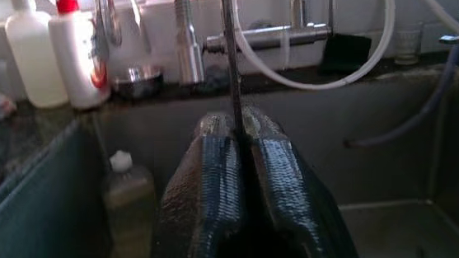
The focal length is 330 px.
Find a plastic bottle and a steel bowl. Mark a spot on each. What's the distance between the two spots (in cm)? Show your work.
Plastic bottle: pixel (26, 26), depth ≈ 46.4 cm
Steel bowl: pixel (136, 82), depth ≈ 48.9 cm
Difference across the image ≈ 17.1 cm
Depth difference = 48.9 - 46.4 = 2.5 cm
Straight-line distance = sqrt(difference across the image^2 + depth difference^2) = sqrt(17.1^2 + 2.5^2) = 17.3 cm
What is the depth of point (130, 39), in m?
0.508
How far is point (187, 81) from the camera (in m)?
0.288
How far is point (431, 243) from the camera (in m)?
0.453
